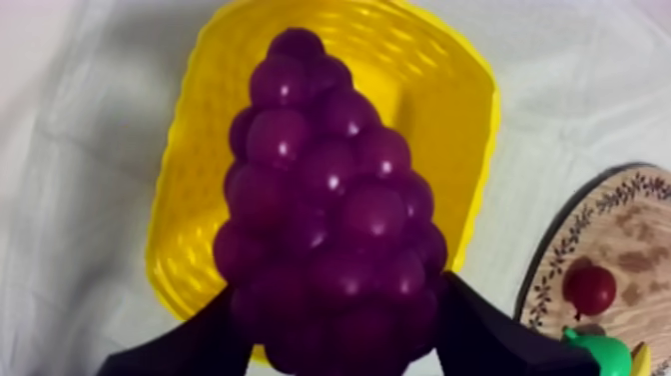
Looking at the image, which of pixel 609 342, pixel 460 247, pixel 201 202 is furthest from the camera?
pixel 609 342

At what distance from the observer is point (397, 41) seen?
9.90 inches

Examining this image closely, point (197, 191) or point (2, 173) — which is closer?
point (197, 191)

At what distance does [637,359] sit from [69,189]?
2.192ft

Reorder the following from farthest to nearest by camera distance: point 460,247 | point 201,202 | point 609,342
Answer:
point 609,342, point 201,202, point 460,247

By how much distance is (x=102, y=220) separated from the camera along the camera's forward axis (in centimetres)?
32.2

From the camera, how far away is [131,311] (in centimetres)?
32.9

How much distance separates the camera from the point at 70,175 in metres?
0.317

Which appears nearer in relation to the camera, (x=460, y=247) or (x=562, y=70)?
(x=460, y=247)

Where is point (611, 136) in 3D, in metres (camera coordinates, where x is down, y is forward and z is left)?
(-0.058, 0.328, -0.292)

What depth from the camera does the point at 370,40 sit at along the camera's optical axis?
265 mm

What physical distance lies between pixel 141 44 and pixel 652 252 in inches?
23.37

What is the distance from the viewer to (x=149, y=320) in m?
0.330

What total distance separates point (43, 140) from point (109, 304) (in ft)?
0.599

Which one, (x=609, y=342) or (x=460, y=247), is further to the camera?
(x=609, y=342)

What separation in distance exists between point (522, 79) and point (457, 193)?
6.51 inches

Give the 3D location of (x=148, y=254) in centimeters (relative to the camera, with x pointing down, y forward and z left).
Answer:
(3.7, 20.6, 11.0)

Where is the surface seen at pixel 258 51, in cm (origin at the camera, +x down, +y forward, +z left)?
(-9.9, 25.8, 5.5)

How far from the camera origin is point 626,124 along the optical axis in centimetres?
32.8

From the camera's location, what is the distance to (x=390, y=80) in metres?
0.310

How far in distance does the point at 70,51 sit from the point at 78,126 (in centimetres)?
8.0

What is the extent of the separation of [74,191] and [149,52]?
155mm

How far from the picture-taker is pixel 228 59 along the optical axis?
0.232 meters
